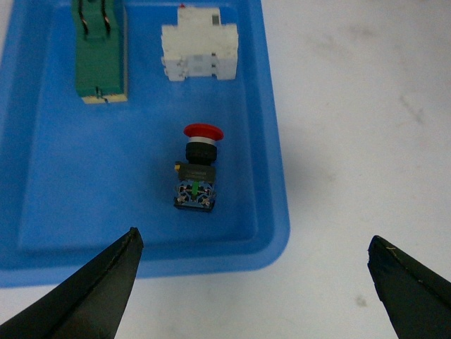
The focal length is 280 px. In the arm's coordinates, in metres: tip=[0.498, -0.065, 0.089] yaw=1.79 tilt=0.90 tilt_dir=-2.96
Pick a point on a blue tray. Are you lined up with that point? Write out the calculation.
Blue tray: at (49, 198)
Where the gripper would land if lowered vertically: (224, 260)
Offset right in the picture ≈ -0.161 m
Offset up in the picture ≈ 0.052 m
Picture right, in the arm's axes = (cos(yaw), sin(yaw)) = (cos(1.79), sin(1.79)) = (-0.217, 0.976)
Picture up, in the arm's axes = (-sin(yaw), cos(yaw)) = (-0.976, -0.217)
Move = offset right × picture right + offset up × picture up = -0.161 × (-0.217, 0.976) + 0.052 × (-0.976, -0.217) = (-0.016, -0.168) m
New position = tip + move = (0.498, -0.065) + (-0.016, -0.168) = (0.482, -0.233) m
Length of the move = √((-0.016)² + (-0.168)²) = 0.169 m
Lined up (within 0.02 m)? 0.169 ≥ 0.02, so no
